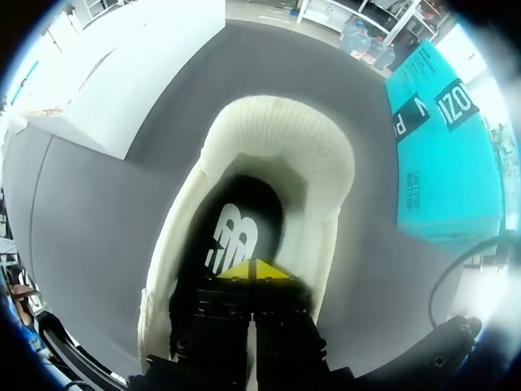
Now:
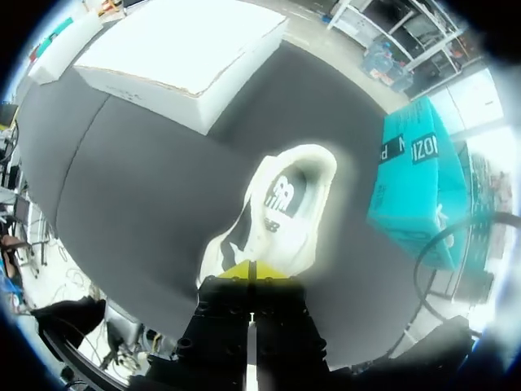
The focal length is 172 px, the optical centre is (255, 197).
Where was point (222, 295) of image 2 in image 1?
on the gripper
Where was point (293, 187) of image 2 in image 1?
[255, 223]
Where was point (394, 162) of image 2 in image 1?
[419, 134]
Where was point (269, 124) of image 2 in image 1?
[212, 116]
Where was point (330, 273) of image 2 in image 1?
[352, 322]
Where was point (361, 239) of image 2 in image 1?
[393, 260]
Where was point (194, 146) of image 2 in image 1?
[115, 178]
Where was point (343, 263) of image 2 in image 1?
[370, 304]
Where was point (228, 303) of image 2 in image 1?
on the gripper
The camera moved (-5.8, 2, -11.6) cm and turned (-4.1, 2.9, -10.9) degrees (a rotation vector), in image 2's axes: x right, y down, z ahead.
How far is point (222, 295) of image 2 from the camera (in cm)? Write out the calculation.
Match in image 1: it moves with the camera, so can't triangulate
Depth by eye ≈ 6.7 cm
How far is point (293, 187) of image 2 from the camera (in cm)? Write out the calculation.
Match in image 1: (255, 223)
Lens distortion: small
Corrected for the turn = (255, 223) rotated by (4.1, -2.9, 10.9) degrees = (243, 209)
Parallax in x = 243 − 293 = -50 px
Pixels from centre = 243 − 255 = -12 px
Depth = (focal length × move right − pixels from centre × move ahead) ÷ parallax = (172 × (-5.8) − (-12) × (-11.6)) ÷ (-50) = (-997.6 − 139.2) ÷ (-50) = -1136.8 ÷ (-50) = 22.7 cm
